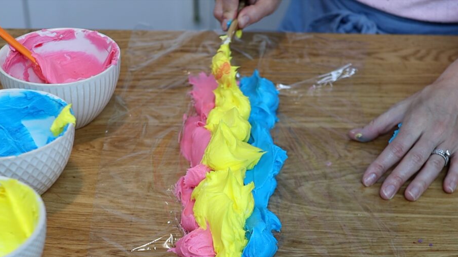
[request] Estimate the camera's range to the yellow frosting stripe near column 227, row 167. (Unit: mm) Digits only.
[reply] 833
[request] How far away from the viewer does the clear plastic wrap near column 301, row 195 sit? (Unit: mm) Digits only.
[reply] 860
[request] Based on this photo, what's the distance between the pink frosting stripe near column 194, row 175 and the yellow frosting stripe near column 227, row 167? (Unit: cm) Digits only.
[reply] 3.6
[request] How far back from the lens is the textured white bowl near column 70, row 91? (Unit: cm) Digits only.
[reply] 86.3
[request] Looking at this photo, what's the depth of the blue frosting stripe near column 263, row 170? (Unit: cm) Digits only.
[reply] 86.3
